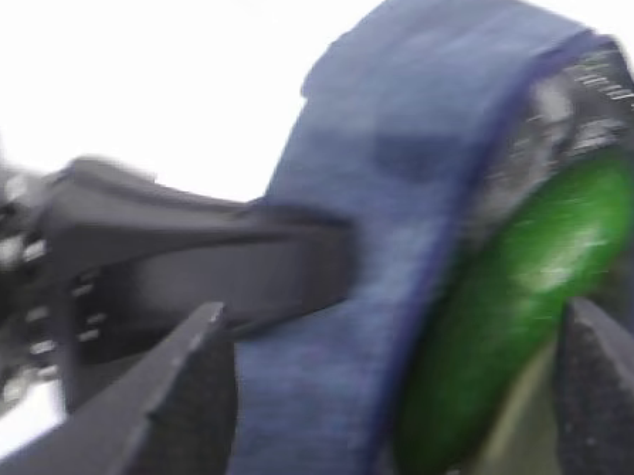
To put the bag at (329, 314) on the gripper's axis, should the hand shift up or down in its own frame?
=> down
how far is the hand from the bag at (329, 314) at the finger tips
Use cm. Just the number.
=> 5.1
